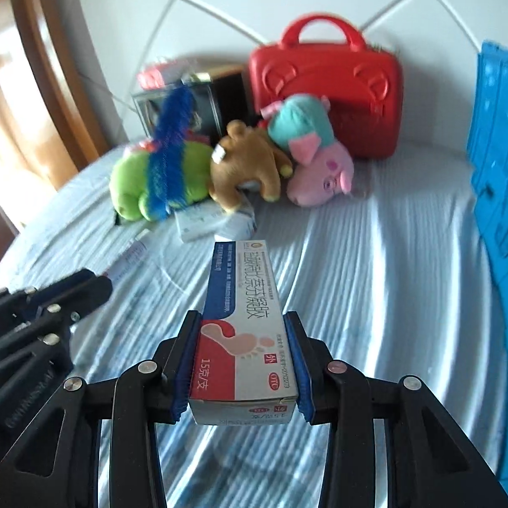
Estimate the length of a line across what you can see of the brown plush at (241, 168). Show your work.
True size ~ 8.9 cm
Edge pixels: (220, 160), (280, 184)
Size in the image = sqrt((280 - 220)**2 + (184 - 160)**2) = 65 px
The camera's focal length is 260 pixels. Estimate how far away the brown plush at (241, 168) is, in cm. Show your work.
Distance from the camera = focal length * true size / size in the image = 260 * 8.9 / 65 = 35.6 cm
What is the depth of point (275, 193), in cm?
36.0
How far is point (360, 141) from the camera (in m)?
0.417
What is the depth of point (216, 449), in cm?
19.4
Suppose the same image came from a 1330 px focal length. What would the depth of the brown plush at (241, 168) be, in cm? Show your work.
Distance from the camera = focal length * true size / size in the image = 1330 * 8.9 / 65 = 182.1 cm
